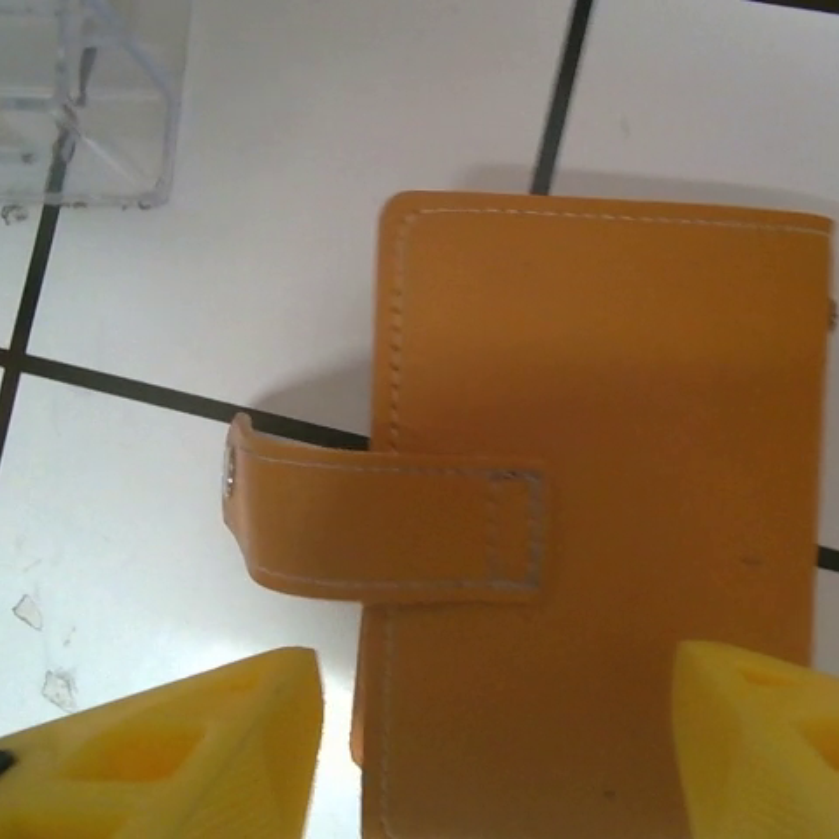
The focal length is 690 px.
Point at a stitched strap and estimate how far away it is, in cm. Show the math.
Pixel: (329, 523)
Endpoints: (368, 601), (393, 455)
Size in pixels = √((393 − 368)² + (601 − 455)²) = 148 px
True size ≈ 2.2 cm
Distance from the camera = focal length × true size / size in pixels = 690 × 2.2 / 148 = 10.3 cm
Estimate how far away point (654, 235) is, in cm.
10.9
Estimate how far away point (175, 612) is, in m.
0.137
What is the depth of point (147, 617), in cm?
13.8
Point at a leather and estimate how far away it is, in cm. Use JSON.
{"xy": [619, 345], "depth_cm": 10.8}
